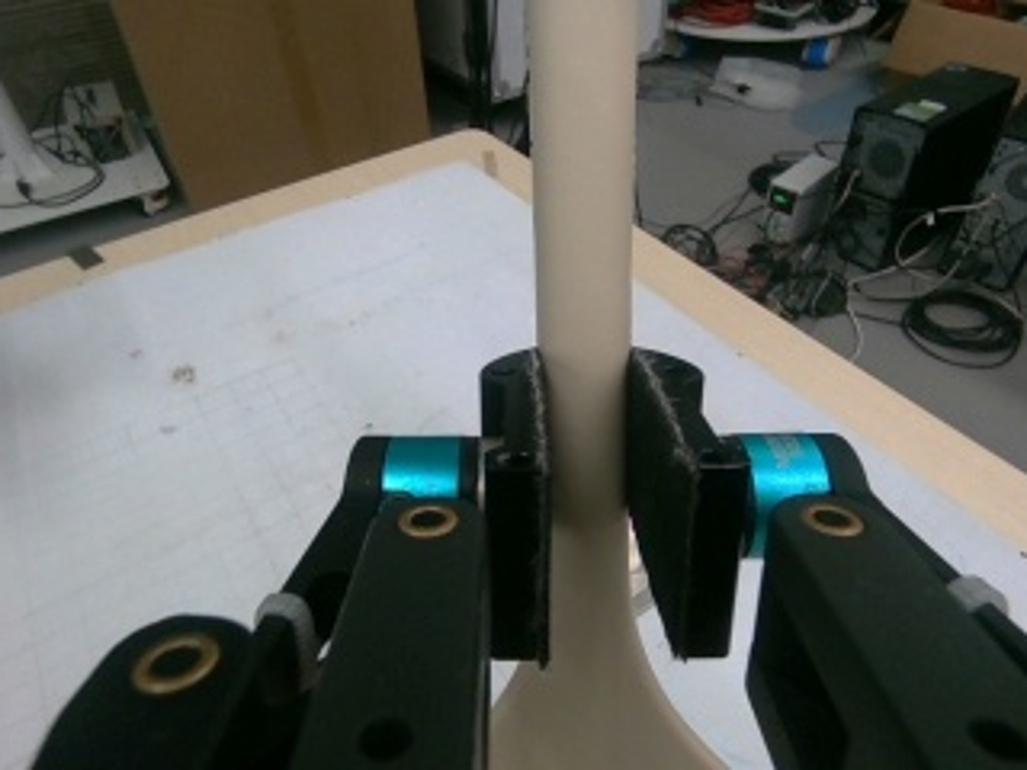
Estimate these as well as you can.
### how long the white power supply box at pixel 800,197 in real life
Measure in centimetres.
Around 21.6 cm

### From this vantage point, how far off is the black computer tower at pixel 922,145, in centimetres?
Around 140.6 cm

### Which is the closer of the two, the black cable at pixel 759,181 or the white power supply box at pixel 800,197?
The white power supply box

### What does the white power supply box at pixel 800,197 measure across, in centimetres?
Around 14.4 cm

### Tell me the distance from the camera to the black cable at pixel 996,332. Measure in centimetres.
Around 145.1 cm

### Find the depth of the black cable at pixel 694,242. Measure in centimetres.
Around 178.3 cm

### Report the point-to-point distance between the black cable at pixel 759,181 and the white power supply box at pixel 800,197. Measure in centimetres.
Around 38.2 cm

